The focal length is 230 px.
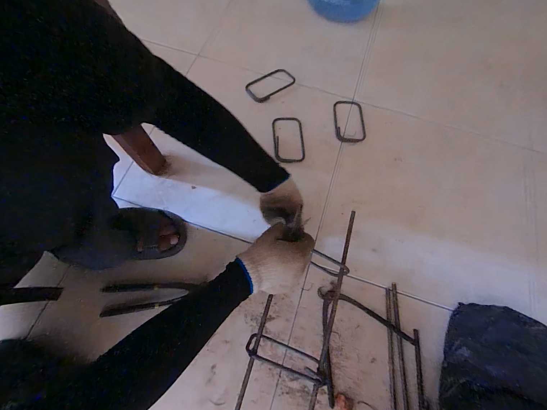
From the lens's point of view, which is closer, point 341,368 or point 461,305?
point 341,368

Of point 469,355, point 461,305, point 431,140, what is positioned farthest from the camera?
point 431,140

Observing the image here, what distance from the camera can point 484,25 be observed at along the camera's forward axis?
77.1 cm

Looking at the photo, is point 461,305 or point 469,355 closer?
point 469,355

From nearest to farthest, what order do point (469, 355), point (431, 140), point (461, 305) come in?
point (469, 355) < point (461, 305) < point (431, 140)

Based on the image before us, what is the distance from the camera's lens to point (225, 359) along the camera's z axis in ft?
1.529

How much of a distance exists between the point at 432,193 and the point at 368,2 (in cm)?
66.5

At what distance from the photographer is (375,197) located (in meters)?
0.595

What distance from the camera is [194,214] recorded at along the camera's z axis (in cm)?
56.7

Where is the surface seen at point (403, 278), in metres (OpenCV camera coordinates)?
(0.297, 0.170, 0.532)

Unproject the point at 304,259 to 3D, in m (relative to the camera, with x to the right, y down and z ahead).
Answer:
(0.051, 0.089, 0.383)

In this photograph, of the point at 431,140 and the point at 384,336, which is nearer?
the point at 384,336

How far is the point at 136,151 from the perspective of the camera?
53.3cm

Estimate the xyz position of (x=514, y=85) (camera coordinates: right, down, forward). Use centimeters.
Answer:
(73.3, -36.4, 70.5)

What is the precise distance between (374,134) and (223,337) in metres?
0.636

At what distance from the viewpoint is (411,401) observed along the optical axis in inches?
17.45

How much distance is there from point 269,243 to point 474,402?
46.3 cm

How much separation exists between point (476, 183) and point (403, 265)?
12.31 inches

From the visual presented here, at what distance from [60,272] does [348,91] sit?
83.3cm

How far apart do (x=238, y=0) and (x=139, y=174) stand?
3.015 ft

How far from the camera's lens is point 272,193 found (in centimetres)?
47.4

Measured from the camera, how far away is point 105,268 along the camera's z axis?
1.487ft

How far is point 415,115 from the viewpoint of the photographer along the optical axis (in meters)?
0.674
